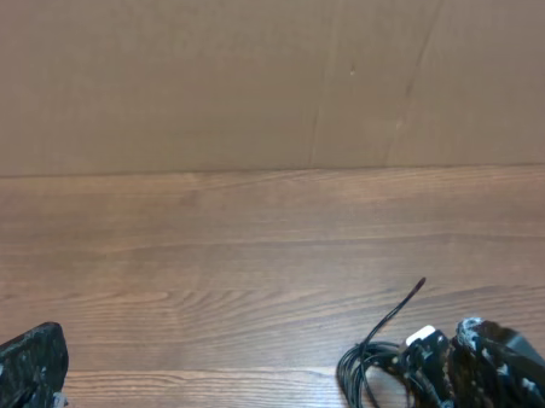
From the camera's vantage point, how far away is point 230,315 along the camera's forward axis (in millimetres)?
621

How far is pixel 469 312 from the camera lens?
0.623 m

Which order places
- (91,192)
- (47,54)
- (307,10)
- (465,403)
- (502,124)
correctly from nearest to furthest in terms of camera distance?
(465,403)
(307,10)
(47,54)
(502,124)
(91,192)

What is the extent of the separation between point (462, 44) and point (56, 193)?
0.759 meters

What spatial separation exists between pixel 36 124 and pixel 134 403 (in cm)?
49.8

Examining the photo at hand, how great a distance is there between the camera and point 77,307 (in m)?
0.628

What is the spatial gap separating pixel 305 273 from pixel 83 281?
0.374 m

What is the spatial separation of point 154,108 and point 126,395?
0.451 m

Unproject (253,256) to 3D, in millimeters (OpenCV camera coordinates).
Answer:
(-34, 91, 681)

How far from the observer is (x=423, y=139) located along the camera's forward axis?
0.737 m

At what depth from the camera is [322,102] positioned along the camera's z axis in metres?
0.660

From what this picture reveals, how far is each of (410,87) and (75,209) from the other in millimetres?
641

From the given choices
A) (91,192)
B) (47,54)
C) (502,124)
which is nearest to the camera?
(47,54)

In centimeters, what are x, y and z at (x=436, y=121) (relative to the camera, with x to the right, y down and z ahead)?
(29.0, -14.6, 70.2)

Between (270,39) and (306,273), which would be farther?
(306,273)

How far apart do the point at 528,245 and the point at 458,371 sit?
0.722 m

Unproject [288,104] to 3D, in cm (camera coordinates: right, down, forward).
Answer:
(2.6, -16.7, 66.2)

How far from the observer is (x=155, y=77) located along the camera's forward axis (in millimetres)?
613

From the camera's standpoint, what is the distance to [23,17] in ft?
1.736

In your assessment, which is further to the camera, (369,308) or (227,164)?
(227,164)

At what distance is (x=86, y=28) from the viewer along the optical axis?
1.785 ft

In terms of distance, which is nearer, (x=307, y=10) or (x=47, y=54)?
(x=307, y=10)

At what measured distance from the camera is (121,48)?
57.1 cm
